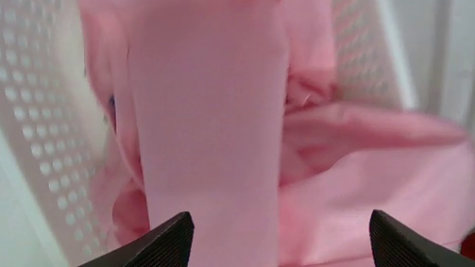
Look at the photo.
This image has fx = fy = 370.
### Does forward motion of 8 cm put the gripper's fingertips on the near side of the point level with the white perforated plastic basket seen at <36, 66>? Yes or no?
Yes

### Toward the white perforated plastic basket seen at <36, 66>: must the pink fabric t-shirt seen at <214, 132> shift left or right in the frame?
Left

### If you start at the pink fabric t-shirt seen at <214, 132> and move toward the white perforated plastic basket seen at <36, 66> in the picture, do you go down or up?
Up

